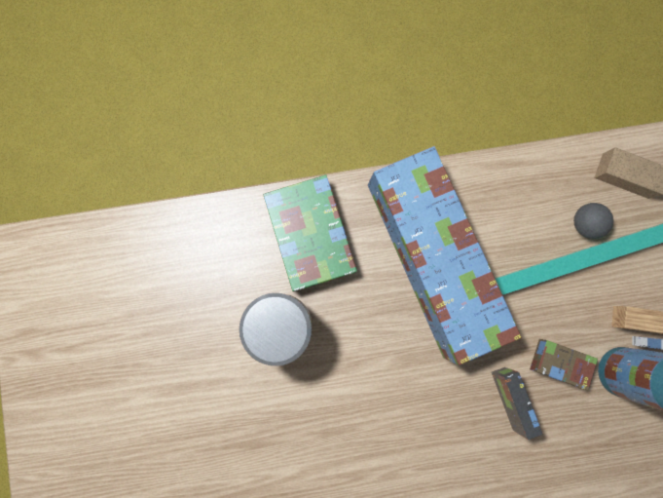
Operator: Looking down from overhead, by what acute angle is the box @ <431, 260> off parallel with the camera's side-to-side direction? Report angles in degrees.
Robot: 67
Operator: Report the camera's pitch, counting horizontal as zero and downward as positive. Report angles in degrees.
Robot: 85
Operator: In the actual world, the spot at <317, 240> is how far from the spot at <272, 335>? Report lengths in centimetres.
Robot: 13.4
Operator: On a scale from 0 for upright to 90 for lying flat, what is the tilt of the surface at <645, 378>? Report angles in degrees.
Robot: 0
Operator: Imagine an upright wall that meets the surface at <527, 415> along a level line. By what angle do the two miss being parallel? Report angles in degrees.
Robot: 90
